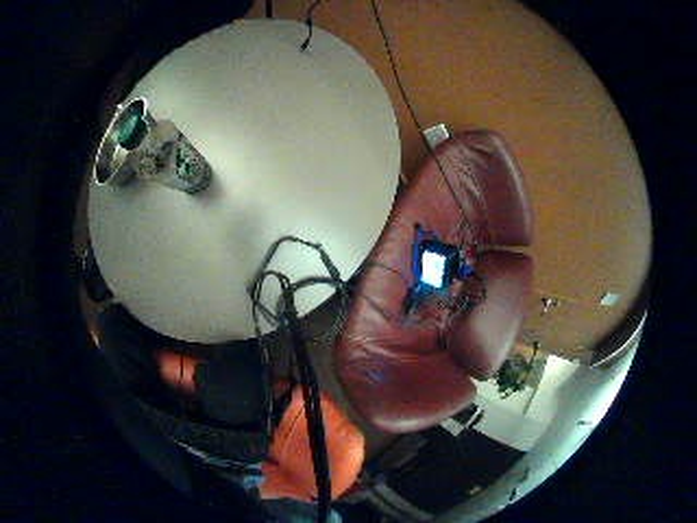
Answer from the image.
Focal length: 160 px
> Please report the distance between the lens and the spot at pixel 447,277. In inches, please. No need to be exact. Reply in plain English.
Seen from the camera, the spot at pixel 447,277 lies at a depth of 18 in.
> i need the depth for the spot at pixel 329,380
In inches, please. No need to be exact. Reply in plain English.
The depth of the spot at pixel 329,380 is 43 in.
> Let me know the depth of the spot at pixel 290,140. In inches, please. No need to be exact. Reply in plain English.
The spot at pixel 290,140 is at a depth of 11 in.
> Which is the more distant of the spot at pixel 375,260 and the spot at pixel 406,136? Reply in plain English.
Depth comparison of the spot at pixel 375,260 and the spot at pixel 406,136: the farther is the spot at pixel 406,136.
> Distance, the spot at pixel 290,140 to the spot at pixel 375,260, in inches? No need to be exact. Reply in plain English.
The 3D distance between the spot at pixel 290,140 and the spot at pixel 375,260 comes to 13 in.
